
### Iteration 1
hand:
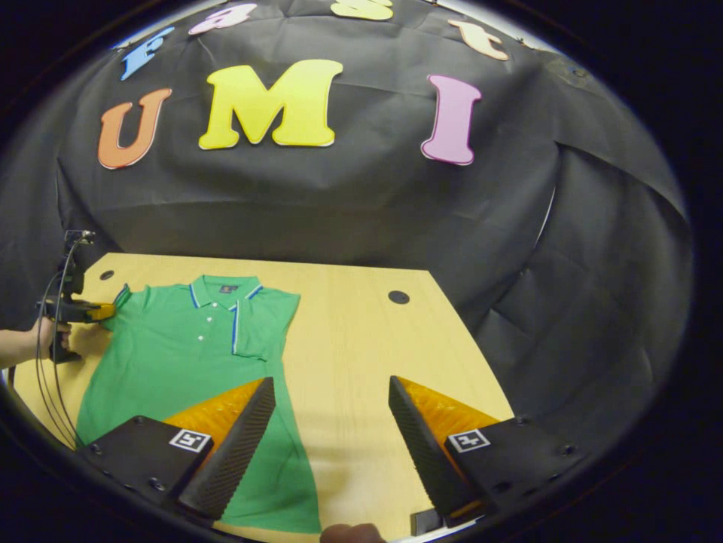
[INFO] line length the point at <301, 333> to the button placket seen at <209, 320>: 19 cm.
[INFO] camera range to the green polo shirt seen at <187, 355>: 31 cm.

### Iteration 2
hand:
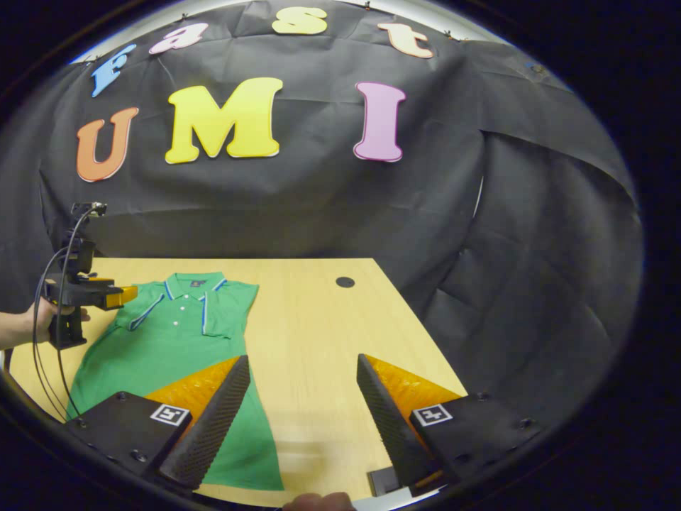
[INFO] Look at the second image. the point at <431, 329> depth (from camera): 93 cm.

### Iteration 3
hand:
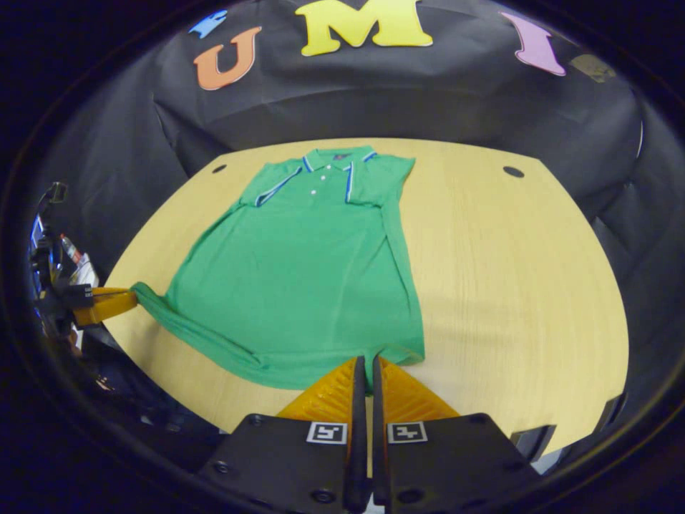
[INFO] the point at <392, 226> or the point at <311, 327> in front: The point at <311, 327>.
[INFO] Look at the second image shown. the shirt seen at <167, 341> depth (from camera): 33 cm.
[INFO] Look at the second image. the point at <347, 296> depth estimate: 58 cm.
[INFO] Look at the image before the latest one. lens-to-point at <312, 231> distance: 70 cm.
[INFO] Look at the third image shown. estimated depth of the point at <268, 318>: 26 cm.
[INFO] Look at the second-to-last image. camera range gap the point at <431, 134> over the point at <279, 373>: 26 cm.
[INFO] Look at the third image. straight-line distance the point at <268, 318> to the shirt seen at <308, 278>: 7 cm.
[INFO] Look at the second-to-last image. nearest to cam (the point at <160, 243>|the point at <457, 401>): The point at <457, 401>.
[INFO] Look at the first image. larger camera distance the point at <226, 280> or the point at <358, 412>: The point at <226, 280>.
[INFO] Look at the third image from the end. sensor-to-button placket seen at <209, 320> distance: 40 cm.
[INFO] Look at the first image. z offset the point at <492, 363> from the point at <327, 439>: 57 cm.
